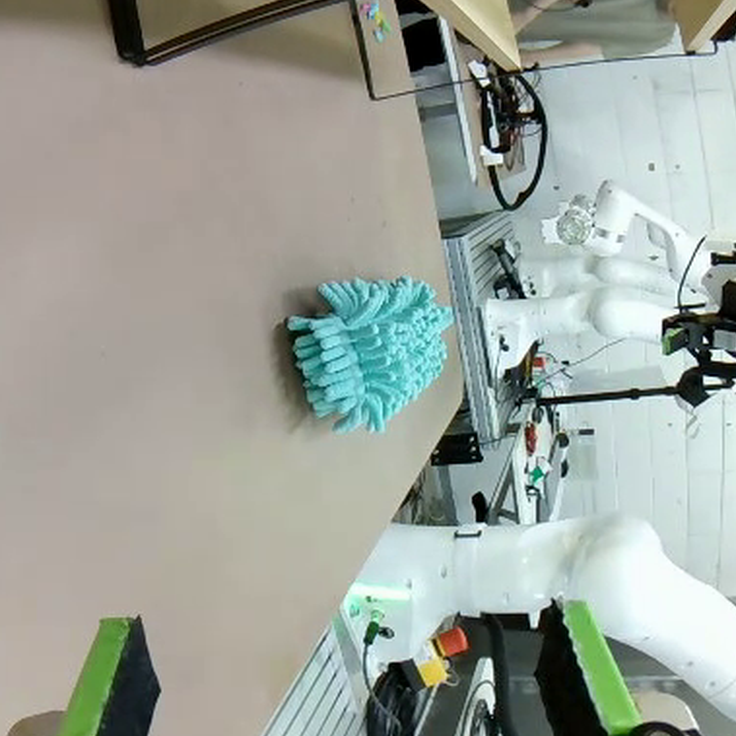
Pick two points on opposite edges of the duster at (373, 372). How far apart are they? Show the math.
Physical size ~ 11.1 cm
Edge pixels: (366, 281), (378, 432)
Apparent size = sqrt((378 - 366)**2 + (432 - 281)**2) = 151 px
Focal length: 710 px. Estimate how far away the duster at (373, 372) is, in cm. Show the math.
Distance = focal length * physical size / apparent size = 710 * 11.1 / 151 = 52.2 cm
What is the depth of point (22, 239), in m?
0.265
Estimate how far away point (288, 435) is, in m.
0.479
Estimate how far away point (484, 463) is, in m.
2.146
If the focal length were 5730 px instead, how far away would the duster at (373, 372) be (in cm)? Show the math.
Distance = focal length * physical size / apparent size = 5730 * 11.1 / 151 = 421.2 cm
